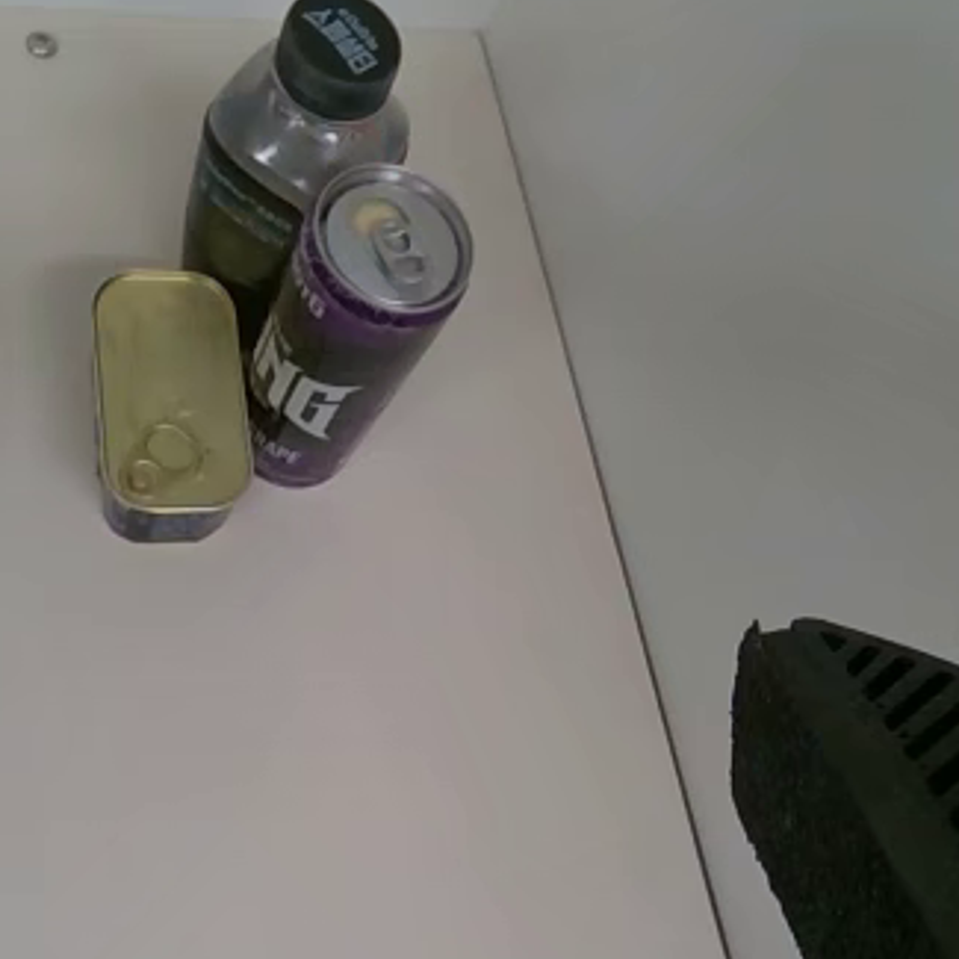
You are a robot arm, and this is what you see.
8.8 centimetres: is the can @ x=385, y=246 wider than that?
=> No.
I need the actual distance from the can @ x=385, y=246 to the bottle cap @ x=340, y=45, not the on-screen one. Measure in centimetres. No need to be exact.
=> 7 centimetres.
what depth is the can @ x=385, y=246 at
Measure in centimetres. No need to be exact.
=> 37 centimetres.
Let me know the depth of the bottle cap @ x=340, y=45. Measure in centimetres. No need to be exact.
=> 37 centimetres.
